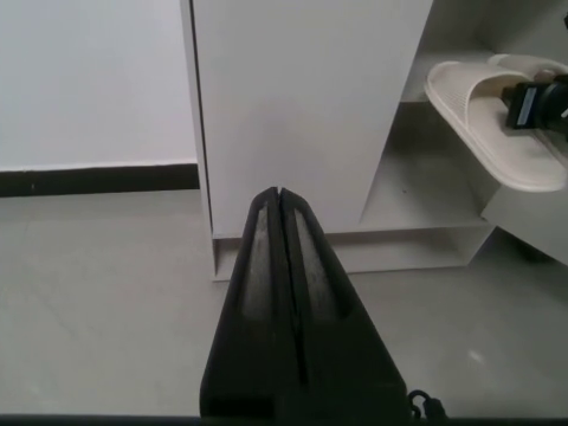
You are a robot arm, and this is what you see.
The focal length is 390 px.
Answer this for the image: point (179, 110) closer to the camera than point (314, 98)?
No.
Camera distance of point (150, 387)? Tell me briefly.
Depth: 0.514 meters.
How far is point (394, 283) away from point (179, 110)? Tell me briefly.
They're about 0.464 meters apart.
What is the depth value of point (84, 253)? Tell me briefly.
It's 0.630 meters away.
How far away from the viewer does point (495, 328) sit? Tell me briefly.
The depth is 0.645 meters.
